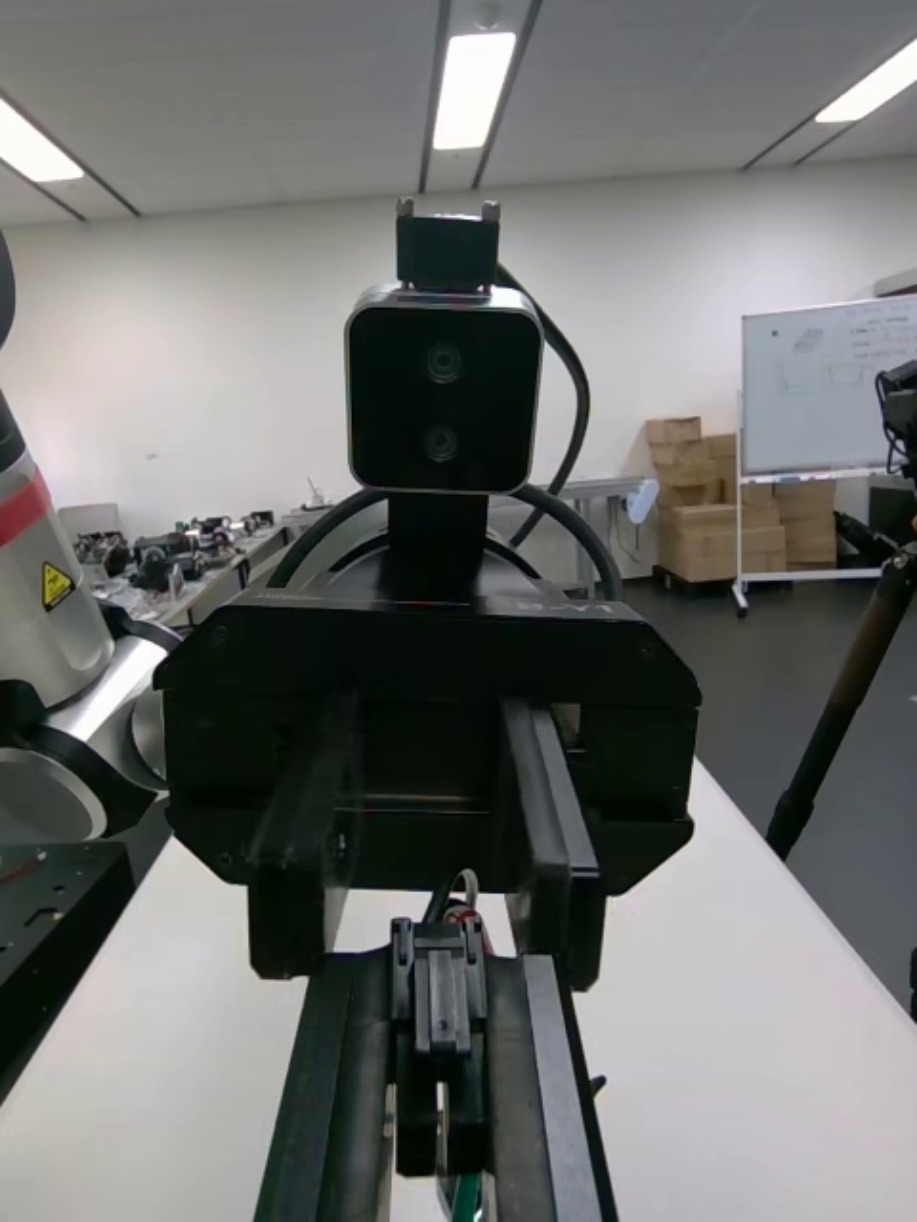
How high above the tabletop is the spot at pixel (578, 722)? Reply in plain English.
It's 424 millimeters up.
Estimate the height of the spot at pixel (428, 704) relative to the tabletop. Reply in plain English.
Its height is 432 millimeters.
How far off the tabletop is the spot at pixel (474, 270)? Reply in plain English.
Its height is 523 millimeters.
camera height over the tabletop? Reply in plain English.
It's 492 millimeters up.
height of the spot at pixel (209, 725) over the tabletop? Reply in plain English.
It's 433 millimeters up.
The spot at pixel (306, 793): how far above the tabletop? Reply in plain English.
Its height is 439 millimeters.
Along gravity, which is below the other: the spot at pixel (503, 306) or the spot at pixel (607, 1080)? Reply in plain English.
It's the spot at pixel (607, 1080).
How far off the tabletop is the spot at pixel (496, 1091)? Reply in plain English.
Its height is 421 millimeters.
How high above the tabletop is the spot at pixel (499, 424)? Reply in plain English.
Its height is 490 millimeters.
